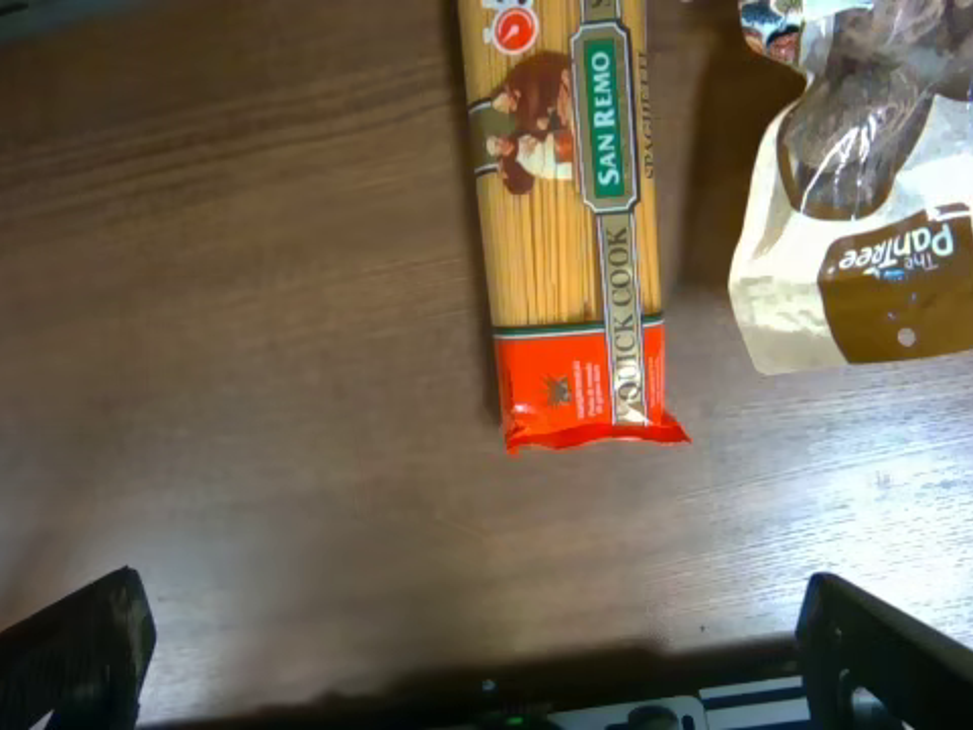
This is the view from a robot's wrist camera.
In this image, the packet located at <903, 252> sits on the gripper's right.
